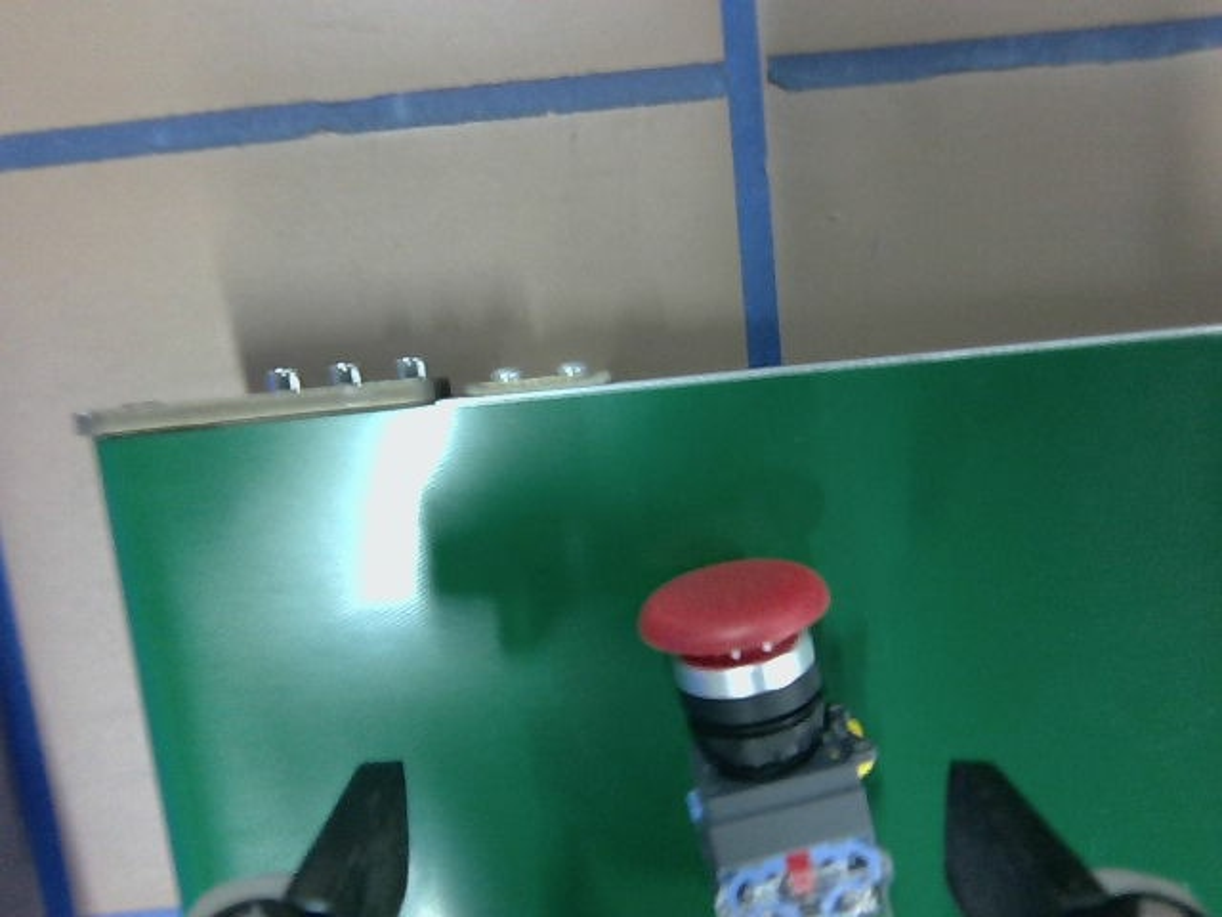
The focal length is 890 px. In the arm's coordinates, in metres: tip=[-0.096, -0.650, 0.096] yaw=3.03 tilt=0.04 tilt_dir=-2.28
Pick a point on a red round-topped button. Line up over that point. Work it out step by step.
Red round-topped button: at (760, 705)
Going straight down, the gripper lands at: (668, 699)
Error right in the picture ≈ 0.019 m
Error up in the picture ≈ 0.002 m
Picture right, in the arm's axes = (cos(yaw), sin(yaw)) = (cos(3.03), sin(3.03)) = (-0.994, 0.111)
Picture up, in the arm's axes = (-sin(yaw), cos(yaw)) = (-0.111, -0.994)
Move = error right × picture right + error up × picture up = 0.019 × (-0.994, 0.111) + 0.002 × (-0.111, -0.994) = (-0.019, 0.000) m
Goal = tip + move = (-0.096, -0.650) + (-0.019, 0.000) = (-0.115, -0.650) m
Length of the move = √((-0.019)² + 0.000²) = 0.019 m
Lined up before moving (within 0.02 m)? 0.019 < 0.02, so yes
